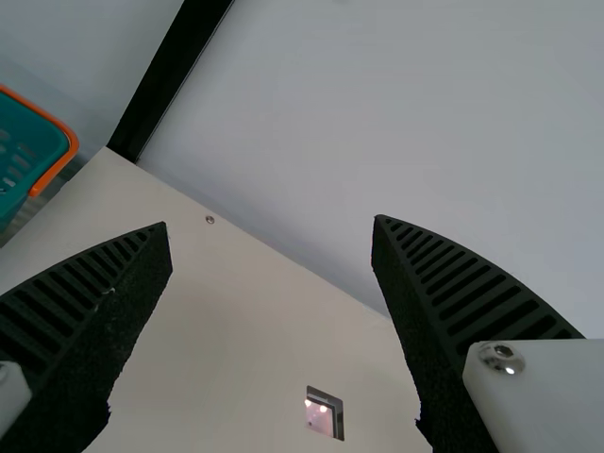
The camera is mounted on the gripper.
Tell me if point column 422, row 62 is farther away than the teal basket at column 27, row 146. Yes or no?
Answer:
Yes
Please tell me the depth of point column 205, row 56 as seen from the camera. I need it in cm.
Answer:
Roughly 46.1 cm
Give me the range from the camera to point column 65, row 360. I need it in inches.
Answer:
Roughly 2.9 in
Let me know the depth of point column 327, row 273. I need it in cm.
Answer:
Roughly 67.4 cm
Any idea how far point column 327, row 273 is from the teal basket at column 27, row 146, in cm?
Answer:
Roughly 47.7 cm
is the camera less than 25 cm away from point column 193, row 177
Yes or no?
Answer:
No
